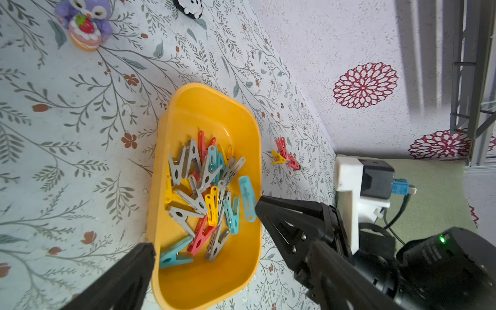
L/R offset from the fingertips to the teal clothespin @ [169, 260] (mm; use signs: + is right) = -83
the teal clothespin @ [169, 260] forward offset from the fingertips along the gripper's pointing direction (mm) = 76
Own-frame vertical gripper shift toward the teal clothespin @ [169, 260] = down
